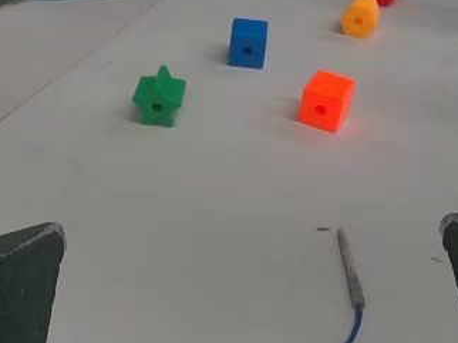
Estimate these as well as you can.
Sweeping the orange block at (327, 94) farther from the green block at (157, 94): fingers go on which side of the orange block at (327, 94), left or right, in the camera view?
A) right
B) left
B
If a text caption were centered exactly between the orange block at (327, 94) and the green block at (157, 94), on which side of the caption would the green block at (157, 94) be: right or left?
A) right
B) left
B
